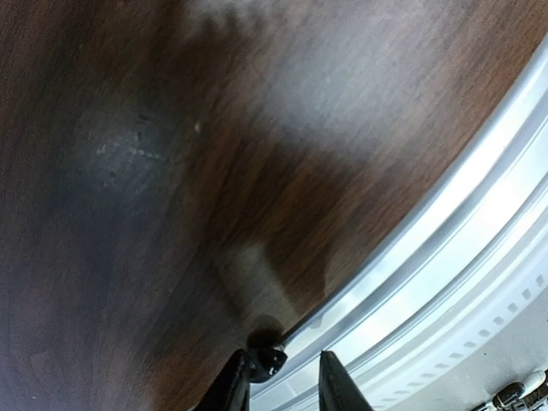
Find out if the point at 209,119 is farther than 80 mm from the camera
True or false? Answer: False
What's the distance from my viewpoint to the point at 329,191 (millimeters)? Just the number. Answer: 70
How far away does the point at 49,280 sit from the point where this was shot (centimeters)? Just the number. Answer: 7.5
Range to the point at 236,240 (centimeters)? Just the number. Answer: 7.5
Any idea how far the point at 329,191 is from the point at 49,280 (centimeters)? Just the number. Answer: 9.6
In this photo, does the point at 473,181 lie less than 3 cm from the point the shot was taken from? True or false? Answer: False
